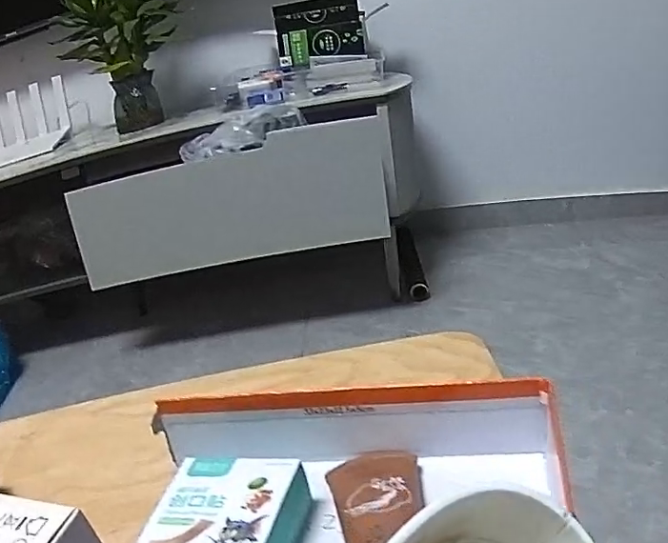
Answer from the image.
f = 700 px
Depth to point <440, 252>, please. Reply in plain English. Answer: Point <440, 252> sits about 1.66 m away.
Depth of point <289, 333> from the viewer? Reply in plain English. Answer: 1.41 m from the camera.
Depth to point <172, 161>, please. Reply in plain English. Answer: Approximately 1.36 m.
